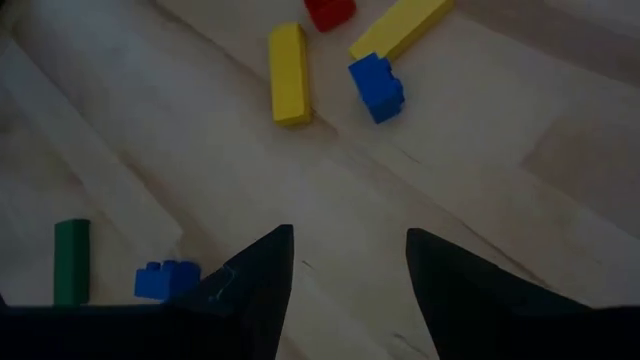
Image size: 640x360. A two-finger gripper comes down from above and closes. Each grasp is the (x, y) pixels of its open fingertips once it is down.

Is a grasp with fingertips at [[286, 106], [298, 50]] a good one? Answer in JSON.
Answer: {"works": false, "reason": "too_narrow"}

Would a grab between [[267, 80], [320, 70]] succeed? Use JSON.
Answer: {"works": true}

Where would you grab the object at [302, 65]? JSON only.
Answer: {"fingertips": [[265, 84], [322, 70]]}

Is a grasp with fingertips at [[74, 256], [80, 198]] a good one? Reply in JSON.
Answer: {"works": false, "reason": "finger_hits_object"}

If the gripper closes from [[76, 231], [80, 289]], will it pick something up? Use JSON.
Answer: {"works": false, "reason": "too_narrow"}

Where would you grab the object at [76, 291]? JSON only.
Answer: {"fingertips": [[75, 213], [81, 309]]}

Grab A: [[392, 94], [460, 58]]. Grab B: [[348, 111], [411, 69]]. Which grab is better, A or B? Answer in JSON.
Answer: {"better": "B", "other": "finger_hits_object"}

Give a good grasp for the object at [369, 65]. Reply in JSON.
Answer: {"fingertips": [[350, 111], [413, 75]]}

